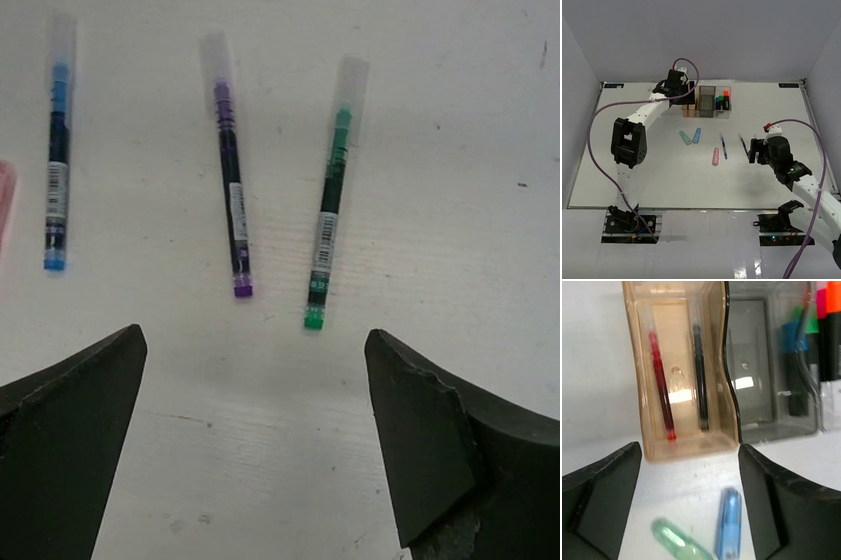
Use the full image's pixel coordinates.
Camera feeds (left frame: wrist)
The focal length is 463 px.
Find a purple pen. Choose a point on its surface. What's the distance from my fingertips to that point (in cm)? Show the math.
Where the fingertips would meet: at (253, 341), depth ≈ 14.9 cm
Purple pen: at (229, 177), depth ≈ 23.6 cm
Forward = object depth - fingertip depth = 23.6 - 14.9 = 8.7 cm
Right of the fingertips ≈ -1.6 cm
Down from the fingertips ≈ -7.4 cm
Total distance = √(forward² + right² + down²) = √(8.7² + (-1.6)² + (-7.4)²) = 11.5 cm
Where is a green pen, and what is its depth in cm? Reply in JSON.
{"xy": [331, 201], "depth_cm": 23.2}
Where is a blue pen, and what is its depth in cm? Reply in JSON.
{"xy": [58, 165], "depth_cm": 24.5}
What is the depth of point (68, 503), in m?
0.096
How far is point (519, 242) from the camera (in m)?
0.230
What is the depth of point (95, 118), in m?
0.252
